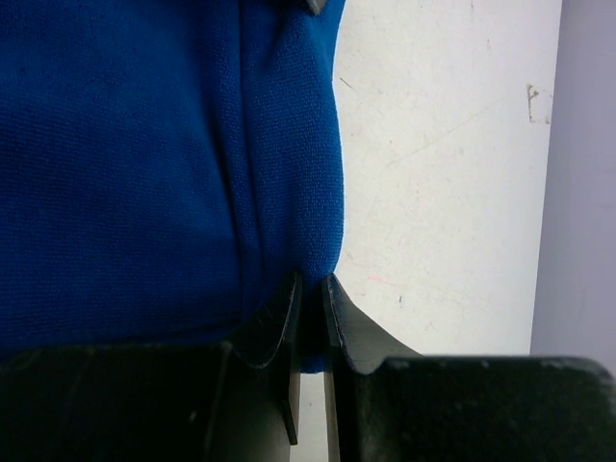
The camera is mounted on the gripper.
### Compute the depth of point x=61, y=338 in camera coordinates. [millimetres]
111 millimeters.

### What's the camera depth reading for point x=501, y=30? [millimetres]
385 millimeters.

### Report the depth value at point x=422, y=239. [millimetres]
277 millimeters.

